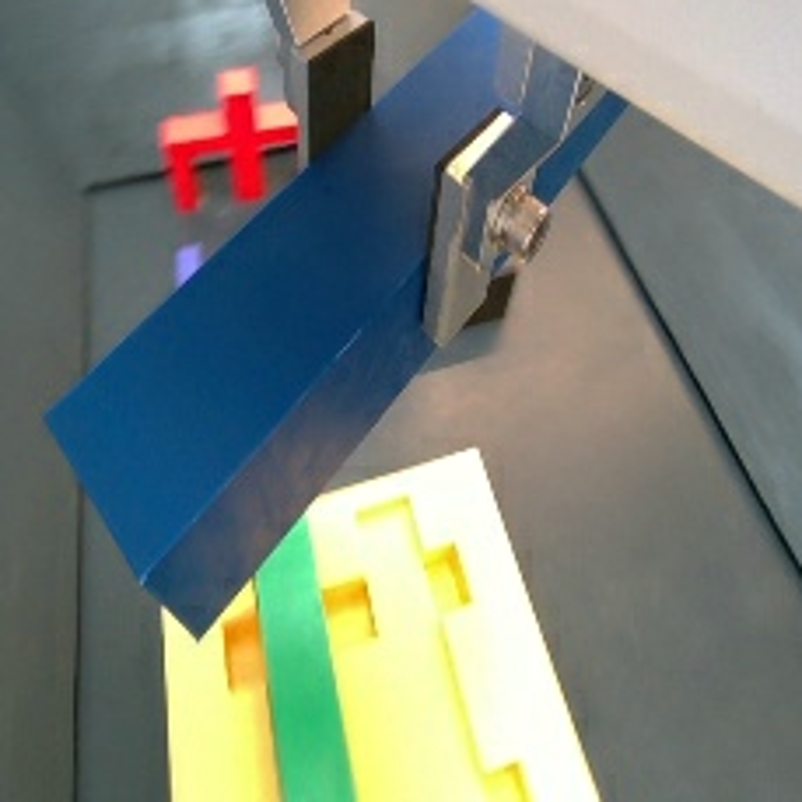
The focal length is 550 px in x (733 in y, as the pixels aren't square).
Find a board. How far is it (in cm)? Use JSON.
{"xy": [520, 695], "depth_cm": 33.1}
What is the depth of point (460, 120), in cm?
16.7
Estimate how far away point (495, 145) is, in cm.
12.3
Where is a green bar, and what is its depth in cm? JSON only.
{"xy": [323, 695], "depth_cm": 30.3}
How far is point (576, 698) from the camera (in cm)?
38.0
